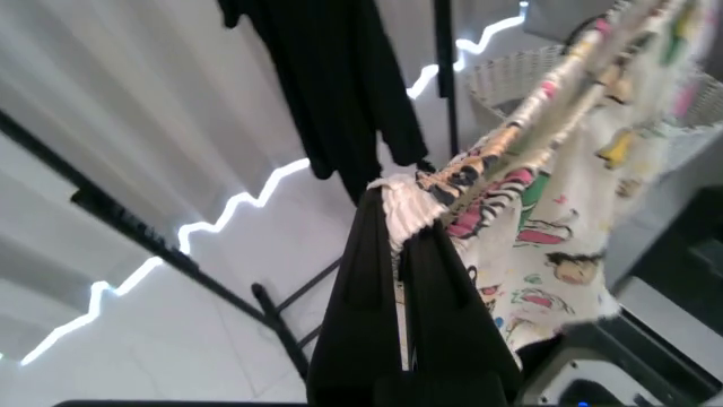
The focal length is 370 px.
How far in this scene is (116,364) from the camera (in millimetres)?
1151

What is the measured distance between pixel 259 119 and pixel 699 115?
3.814ft

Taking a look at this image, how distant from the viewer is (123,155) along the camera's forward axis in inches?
42.89

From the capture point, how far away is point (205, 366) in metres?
1.09

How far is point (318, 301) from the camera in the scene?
3.772 feet

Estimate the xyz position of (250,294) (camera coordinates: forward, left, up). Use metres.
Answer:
(1.209, 0.355, -0.294)

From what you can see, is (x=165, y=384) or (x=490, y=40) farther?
(x=490, y=40)

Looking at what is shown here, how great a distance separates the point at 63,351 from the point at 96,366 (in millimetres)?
157

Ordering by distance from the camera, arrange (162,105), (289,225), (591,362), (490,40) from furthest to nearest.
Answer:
1. (490,40)
2. (289,225)
3. (162,105)
4. (591,362)

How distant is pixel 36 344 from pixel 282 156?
1.04 metres

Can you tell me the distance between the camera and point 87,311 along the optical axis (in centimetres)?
126.5

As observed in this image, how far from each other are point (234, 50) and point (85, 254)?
809 millimetres

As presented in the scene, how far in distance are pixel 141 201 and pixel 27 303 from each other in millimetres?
457

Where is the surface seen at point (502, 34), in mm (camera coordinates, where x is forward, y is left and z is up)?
(1619, -639, 758)

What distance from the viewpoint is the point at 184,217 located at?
1.32 meters

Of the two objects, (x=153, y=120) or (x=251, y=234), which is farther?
(x=251, y=234)

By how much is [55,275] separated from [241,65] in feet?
2.94

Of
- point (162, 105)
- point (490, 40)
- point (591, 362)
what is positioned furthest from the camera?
point (490, 40)

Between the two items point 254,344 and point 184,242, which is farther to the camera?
point 184,242

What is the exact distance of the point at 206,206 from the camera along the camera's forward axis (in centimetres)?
132.1

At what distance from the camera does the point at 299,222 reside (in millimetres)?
1320

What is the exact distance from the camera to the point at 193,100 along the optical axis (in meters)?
1.09

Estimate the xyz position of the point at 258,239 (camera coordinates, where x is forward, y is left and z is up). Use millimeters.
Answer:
(1315, 357, -121)
